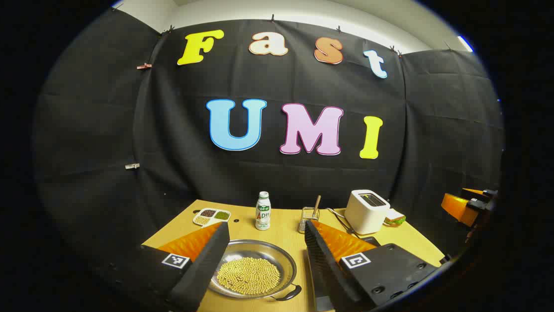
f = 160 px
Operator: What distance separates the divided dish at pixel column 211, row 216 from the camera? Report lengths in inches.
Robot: Approximately 26.4in.
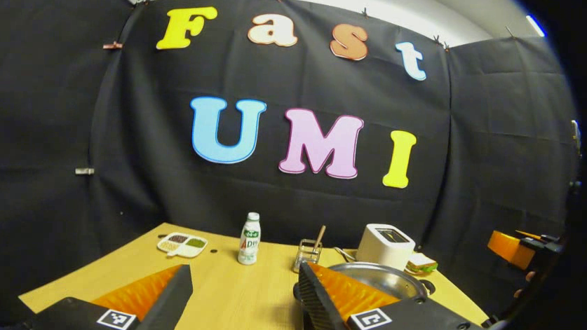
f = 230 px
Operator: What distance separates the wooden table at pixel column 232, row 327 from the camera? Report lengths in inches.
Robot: Approximately 13.8in.
